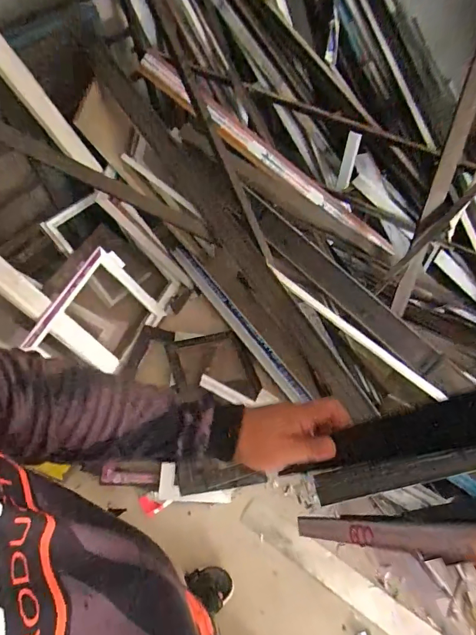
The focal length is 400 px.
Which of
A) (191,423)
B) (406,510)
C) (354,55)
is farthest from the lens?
(354,55)

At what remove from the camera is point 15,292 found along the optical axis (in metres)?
1.22

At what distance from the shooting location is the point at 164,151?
1595 millimetres

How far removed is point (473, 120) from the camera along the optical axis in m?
1.11

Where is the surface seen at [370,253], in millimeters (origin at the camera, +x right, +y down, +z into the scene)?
(539, -261, 1619)

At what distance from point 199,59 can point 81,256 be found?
0.95 metres

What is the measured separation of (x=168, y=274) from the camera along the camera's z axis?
173.0 cm

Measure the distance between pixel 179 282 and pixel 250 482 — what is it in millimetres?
861

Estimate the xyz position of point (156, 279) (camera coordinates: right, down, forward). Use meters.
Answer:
(-0.357, -0.168, 1.750)

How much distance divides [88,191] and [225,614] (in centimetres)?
150.5

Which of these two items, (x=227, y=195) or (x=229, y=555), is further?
(x=227, y=195)

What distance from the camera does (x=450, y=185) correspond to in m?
1.21

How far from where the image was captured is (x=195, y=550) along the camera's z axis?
122.9cm

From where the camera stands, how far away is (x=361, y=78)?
1434 millimetres

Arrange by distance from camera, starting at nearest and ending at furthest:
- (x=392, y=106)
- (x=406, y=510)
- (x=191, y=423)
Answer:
(x=191, y=423), (x=406, y=510), (x=392, y=106)

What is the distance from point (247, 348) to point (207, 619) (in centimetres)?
113.1

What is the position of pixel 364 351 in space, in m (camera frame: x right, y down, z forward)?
(0.458, 0.125, 1.438)

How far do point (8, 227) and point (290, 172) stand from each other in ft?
3.72

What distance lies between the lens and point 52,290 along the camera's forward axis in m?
1.59

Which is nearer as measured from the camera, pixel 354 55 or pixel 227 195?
pixel 354 55

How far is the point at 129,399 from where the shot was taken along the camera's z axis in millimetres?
387

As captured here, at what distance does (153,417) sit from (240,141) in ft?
4.33

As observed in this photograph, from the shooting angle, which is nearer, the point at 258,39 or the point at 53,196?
the point at 258,39
